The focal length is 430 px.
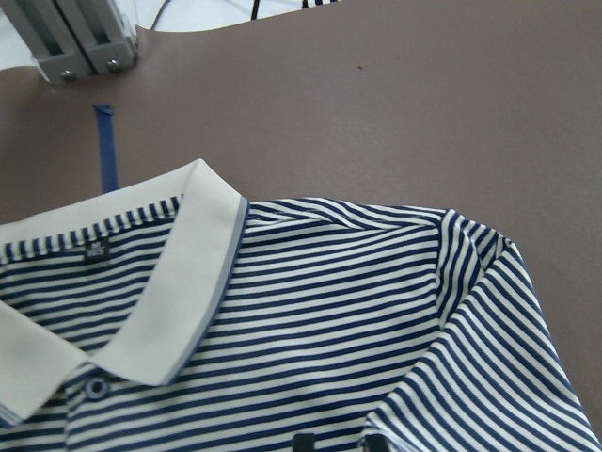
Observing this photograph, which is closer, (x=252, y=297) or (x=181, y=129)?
(x=252, y=297)

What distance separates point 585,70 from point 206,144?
27.4cm

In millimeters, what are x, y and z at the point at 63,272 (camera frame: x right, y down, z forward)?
(-135, 27, 246)

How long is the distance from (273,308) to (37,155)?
0.640 feet

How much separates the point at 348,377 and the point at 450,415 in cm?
4.9

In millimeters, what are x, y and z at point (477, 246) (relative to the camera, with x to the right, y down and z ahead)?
(96, 12, 238)

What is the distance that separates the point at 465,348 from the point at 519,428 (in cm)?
3.9

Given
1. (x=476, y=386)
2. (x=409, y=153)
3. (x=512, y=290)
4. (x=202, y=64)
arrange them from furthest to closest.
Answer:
(x=202, y=64) > (x=409, y=153) > (x=512, y=290) > (x=476, y=386)

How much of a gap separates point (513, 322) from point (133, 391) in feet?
0.620

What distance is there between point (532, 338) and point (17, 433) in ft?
0.826

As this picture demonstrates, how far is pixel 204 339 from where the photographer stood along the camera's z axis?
0.225 m

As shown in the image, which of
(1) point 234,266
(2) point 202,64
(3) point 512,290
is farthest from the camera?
(2) point 202,64

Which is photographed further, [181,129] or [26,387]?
[181,129]

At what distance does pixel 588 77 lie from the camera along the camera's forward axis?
0.307m

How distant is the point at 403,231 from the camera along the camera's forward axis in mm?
246

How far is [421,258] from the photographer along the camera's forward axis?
0.784 ft

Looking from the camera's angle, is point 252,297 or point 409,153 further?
point 409,153

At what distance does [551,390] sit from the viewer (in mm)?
198

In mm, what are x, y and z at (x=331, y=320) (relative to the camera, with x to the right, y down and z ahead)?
(15, 51, 229)

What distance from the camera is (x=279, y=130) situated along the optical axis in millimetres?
295

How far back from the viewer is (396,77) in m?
0.313

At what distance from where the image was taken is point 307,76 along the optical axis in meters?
0.317

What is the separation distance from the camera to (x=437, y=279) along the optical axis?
0.236 m
